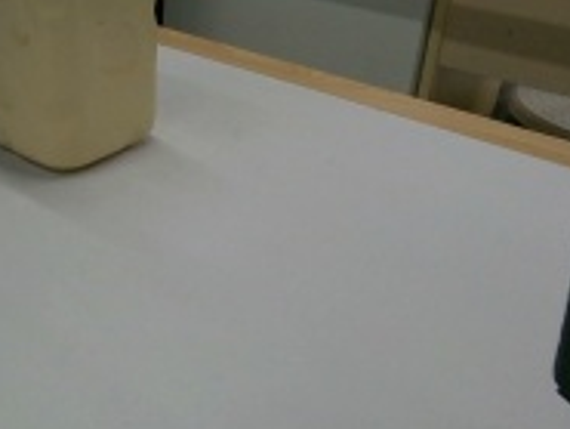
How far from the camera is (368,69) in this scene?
5.340 feet

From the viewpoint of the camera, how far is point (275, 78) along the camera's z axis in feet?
1.770

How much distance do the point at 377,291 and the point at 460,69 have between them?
1363mm

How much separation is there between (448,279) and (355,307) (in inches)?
1.90

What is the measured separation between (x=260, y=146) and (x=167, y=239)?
0.115 metres

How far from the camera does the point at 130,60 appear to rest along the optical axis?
0.348 metres

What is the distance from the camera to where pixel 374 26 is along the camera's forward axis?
5.171ft

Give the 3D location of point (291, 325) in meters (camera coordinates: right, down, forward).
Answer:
(0.002, 0.043, 0.261)

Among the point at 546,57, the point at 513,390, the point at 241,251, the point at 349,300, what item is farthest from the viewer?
the point at 546,57

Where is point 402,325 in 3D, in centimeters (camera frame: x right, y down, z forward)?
(4.5, 4.3, 26.9)

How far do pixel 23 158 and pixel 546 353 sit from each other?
0.898 feet

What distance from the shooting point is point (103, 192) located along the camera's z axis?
335mm

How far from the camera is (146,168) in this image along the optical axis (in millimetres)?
364

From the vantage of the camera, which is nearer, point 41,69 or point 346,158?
point 41,69

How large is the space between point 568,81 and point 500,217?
1217mm

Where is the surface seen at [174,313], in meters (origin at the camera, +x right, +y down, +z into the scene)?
(-0.044, 0.039, 0.259)

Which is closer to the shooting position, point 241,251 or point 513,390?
point 513,390

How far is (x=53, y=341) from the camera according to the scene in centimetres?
23.8

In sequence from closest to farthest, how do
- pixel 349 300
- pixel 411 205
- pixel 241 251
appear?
pixel 349 300
pixel 241 251
pixel 411 205

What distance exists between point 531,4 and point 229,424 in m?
1.395

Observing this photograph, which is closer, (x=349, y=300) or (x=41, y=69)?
(x=349, y=300)

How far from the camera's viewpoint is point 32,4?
11.68 inches

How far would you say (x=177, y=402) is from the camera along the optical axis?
22.0cm
